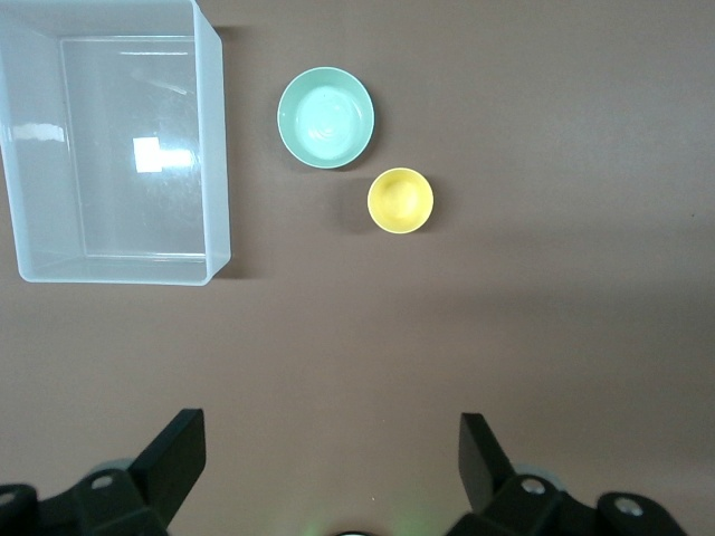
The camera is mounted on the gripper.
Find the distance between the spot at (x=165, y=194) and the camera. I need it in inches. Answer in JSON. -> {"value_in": 24}
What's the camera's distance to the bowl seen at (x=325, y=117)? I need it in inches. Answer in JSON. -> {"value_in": 23}
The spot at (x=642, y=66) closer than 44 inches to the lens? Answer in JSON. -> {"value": true}
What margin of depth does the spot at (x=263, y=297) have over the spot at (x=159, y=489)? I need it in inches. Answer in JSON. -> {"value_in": 20}
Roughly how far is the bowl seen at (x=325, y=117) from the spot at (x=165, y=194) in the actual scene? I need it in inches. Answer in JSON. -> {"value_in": 10}
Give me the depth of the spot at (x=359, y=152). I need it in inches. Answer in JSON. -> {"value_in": 22}
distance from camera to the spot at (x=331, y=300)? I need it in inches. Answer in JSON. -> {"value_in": 24}
